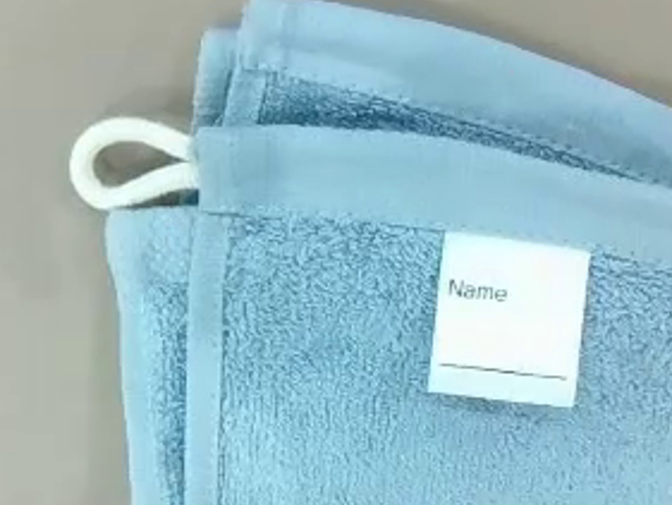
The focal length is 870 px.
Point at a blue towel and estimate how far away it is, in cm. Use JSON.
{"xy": [512, 443], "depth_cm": 18.4}
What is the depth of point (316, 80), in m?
0.17
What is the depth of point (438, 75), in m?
0.17
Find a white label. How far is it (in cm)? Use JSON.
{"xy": [510, 319], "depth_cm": 18.1}
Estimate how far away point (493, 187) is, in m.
0.17
